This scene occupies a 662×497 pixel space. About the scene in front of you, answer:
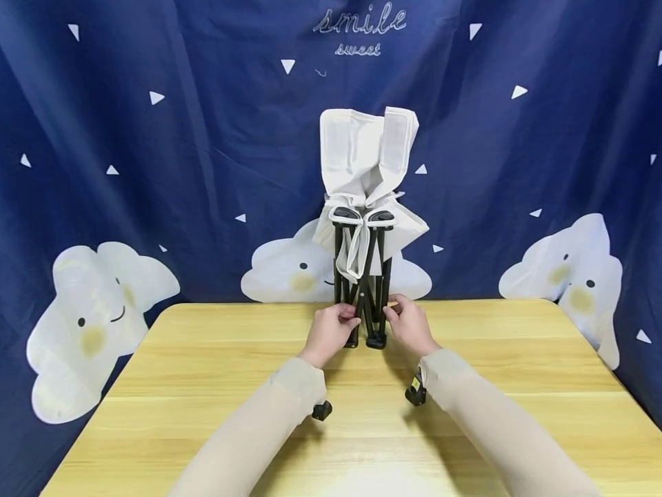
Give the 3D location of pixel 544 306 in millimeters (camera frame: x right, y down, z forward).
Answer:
(535, 162, 787)

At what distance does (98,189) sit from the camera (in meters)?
0.680

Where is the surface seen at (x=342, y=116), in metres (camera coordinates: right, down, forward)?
(0.018, -0.234, 0.514)

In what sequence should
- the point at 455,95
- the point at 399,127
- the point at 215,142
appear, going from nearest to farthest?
1. the point at 399,127
2. the point at 455,95
3. the point at 215,142

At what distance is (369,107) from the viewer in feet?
1.885

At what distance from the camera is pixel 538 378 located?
60.8cm

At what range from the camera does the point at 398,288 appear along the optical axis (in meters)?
0.804

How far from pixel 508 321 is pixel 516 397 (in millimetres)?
222

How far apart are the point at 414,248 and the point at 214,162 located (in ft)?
1.543

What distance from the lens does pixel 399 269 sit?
0.772 metres

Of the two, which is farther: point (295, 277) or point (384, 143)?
point (295, 277)

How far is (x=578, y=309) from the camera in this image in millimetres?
717

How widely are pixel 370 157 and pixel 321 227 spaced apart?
161 millimetres

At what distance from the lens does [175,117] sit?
60.0 cm

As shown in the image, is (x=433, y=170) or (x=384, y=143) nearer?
(x=384, y=143)

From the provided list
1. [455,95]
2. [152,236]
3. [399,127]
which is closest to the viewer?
[399,127]

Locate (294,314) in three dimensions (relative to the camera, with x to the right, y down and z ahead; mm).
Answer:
(-90, 184, 819)

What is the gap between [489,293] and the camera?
80.8 centimetres

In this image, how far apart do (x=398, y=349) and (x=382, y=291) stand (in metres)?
0.149

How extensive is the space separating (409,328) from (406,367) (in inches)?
4.67

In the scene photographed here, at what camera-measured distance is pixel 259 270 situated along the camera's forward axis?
77.3cm

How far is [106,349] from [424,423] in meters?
0.630
